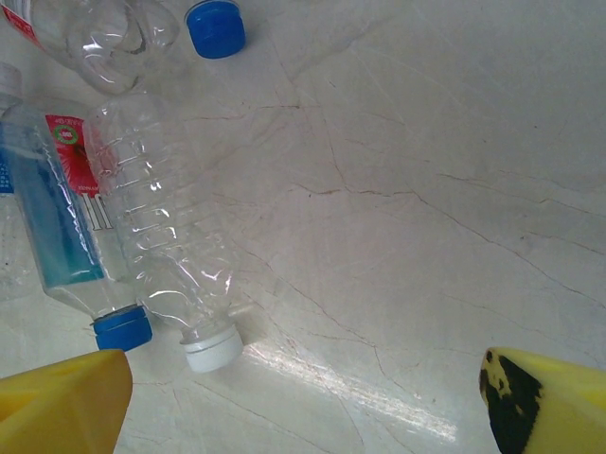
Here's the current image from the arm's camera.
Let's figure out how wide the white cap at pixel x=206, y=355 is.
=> 17 mm
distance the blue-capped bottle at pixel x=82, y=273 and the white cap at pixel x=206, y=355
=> 84 mm
